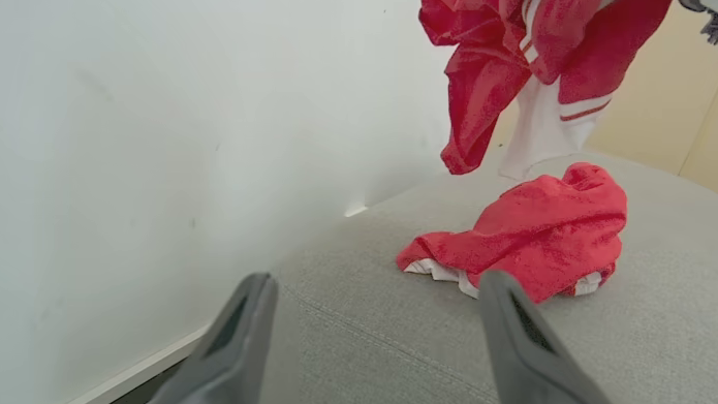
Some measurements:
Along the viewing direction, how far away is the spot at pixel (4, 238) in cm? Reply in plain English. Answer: The camera is 44.8 centimetres from the spot at pixel (4, 238).
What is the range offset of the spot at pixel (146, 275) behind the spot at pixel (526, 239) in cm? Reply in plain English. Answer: The gap is 19.4 centimetres.
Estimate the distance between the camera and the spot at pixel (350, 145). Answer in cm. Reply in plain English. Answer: Estimated at 95.9 centimetres.
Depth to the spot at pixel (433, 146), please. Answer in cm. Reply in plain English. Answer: 135.0 centimetres or so.
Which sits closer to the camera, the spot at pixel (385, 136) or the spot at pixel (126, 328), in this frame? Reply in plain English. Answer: The spot at pixel (126, 328) is closer to the camera.
